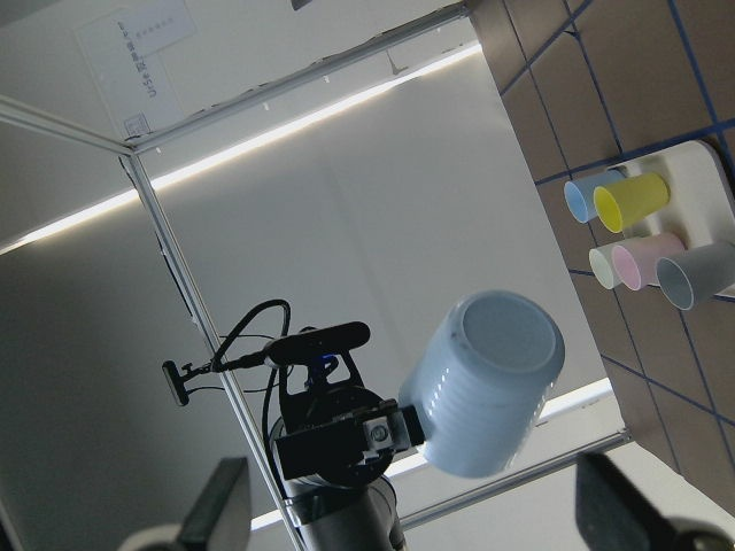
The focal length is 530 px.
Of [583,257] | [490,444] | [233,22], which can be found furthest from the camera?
[233,22]

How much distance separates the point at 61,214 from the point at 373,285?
4.881ft

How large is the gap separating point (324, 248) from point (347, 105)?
0.664 meters

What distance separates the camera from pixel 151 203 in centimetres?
135.0

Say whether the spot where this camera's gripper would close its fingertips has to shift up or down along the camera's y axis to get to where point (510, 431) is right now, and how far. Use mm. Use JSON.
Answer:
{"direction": "down", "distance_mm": 32}

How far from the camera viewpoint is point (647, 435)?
4.202 feet

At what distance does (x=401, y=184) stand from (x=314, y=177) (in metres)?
0.404

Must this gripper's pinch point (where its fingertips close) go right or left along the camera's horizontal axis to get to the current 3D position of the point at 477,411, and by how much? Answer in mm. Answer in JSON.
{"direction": "right", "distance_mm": 49}

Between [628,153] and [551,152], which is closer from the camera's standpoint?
[628,153]

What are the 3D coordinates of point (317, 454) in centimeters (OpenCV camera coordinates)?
(-3.1, 10.5, 31.5)

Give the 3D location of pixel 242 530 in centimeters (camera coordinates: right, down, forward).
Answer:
(-3.3, 6.6, 13.7)

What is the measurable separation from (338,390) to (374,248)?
82.62 inches

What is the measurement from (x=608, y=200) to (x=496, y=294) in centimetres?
58.9

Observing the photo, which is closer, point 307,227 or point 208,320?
point 208,320

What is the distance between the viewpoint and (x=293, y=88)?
135.1 centimetres

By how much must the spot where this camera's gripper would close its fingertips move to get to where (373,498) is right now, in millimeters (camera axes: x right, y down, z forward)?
(-8, 146, 327)

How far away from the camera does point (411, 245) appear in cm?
249.2

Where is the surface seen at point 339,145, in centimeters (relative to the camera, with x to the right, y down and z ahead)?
(-14.0, -60.0, 245.4)

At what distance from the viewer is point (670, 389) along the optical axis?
1.055m

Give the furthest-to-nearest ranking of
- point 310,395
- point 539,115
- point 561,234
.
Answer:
point 561,234, point 539,115, point 310,395

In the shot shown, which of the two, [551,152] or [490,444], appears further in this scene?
[551,152]

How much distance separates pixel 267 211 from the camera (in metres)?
2.486

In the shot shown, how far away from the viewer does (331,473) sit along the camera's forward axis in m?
0.315

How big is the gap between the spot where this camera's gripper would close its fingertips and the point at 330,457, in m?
0.164

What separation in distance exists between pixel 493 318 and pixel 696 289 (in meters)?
0.492

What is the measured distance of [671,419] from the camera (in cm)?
110.1

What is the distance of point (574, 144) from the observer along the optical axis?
3.380 feet
